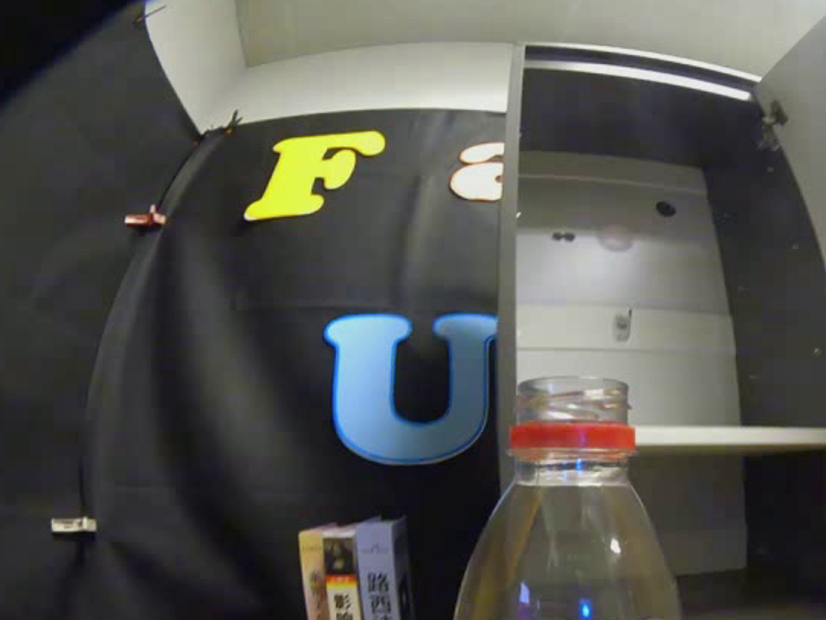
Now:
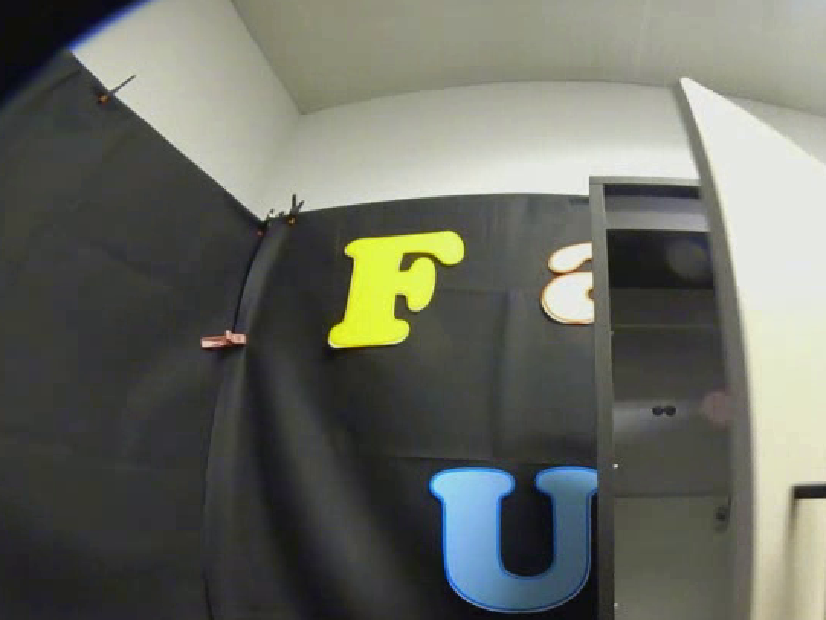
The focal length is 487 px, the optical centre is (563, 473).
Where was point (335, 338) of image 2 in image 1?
[251, 212]
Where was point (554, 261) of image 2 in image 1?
[467, 155]
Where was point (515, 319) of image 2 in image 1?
[424, 196]
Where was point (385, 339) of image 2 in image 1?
[299, 211]
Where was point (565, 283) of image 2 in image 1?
[475, 170]
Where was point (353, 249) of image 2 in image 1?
[281, 146]
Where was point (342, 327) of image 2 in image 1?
[260, 203]
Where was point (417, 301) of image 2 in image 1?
[334, 182]
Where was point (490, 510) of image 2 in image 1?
[385, 355]
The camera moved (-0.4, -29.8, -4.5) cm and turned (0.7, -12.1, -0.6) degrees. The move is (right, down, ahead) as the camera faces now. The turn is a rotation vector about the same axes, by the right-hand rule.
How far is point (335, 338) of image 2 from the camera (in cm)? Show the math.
Match in image 1: (251, 212)
Lens distortion: too large to triangulate
Depth by eye ≈ 91.0 cm
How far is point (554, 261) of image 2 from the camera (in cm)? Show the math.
Match in image 1: (467, 155)
Lens distortion: too large to triangulate
Depth by eye ≈ 95.2 cm
